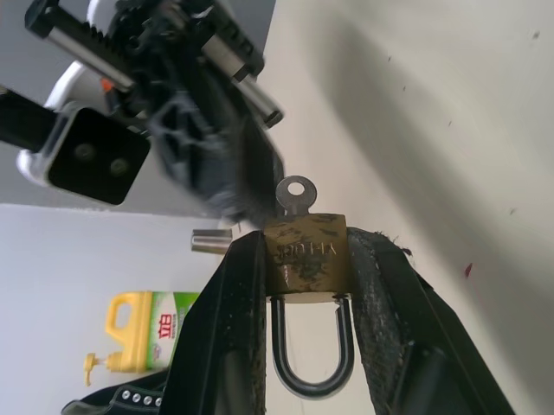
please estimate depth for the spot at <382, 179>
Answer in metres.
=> 0.206m
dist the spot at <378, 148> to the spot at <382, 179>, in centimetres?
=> 2.0cm
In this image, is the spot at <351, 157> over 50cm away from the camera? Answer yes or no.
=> No
